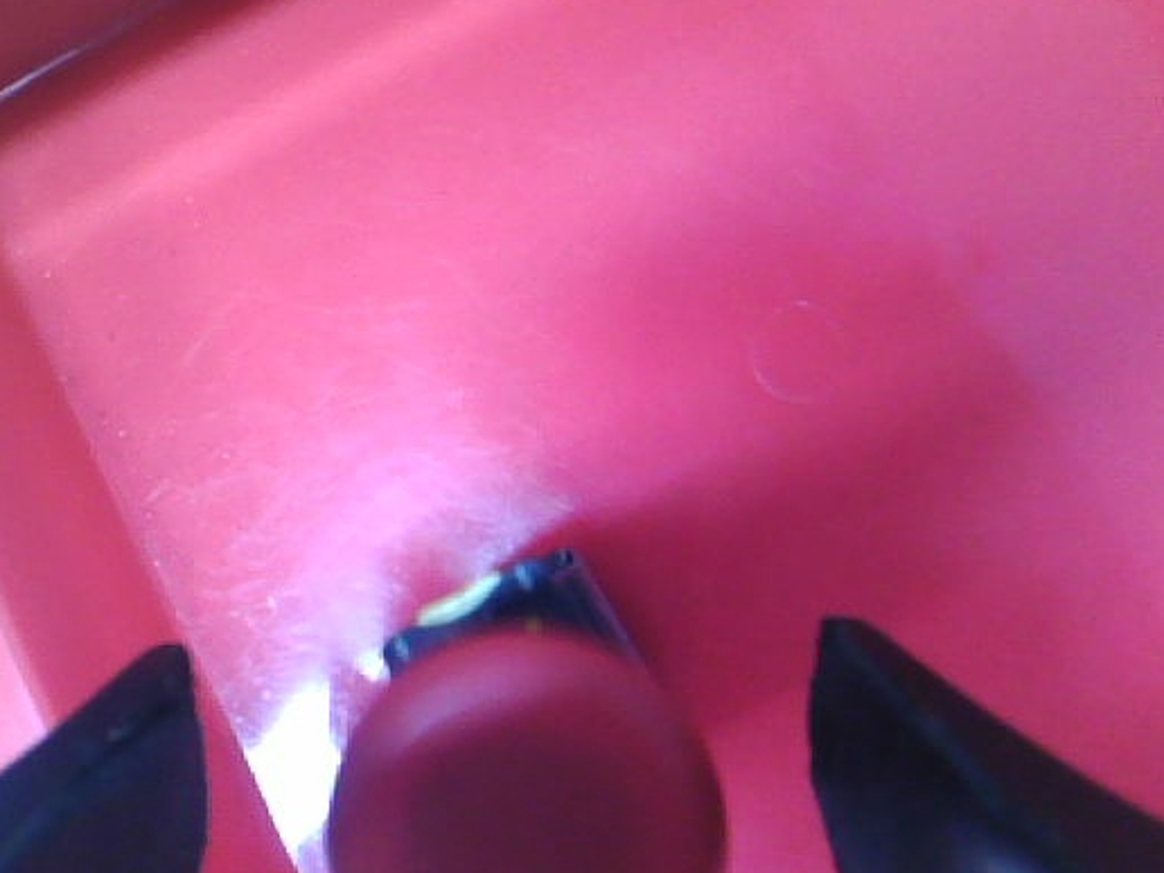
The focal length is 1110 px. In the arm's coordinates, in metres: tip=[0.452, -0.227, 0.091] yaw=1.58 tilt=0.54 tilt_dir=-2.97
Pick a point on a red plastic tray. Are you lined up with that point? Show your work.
Red plastic tray: at (267, 269)
Going straight down, the gripper lands at: (522, 718)
Offset right in the image ≈ -0.047 m
Offset up in the image ≈ 0.069 m
Image right, in the arm's axes = (cos(yaw), sin(yaw)) = (cos(1.58), sin(1.58)) = (-0.009, 1.000)
Image up, in the arm's axes = (-sin(yaw), cos(yaw)) = (-1.000, -0.009)
Move = offset right · image right + offset up · image up = -0.047 · (-0.009, 1.000) + 0.069 · (-1.000, -0.009) = (-0.069, -0.048) m
Goal = tip + move = (0.452, -0.227) + (-0.069, -0.048) = (0.383, -0.275) m
Length of the move = √((-0.069)² + (-0.048)²) = 0.084 m
Lined up (within 0.02 m)? 0.084 ≥ 0.02, so no
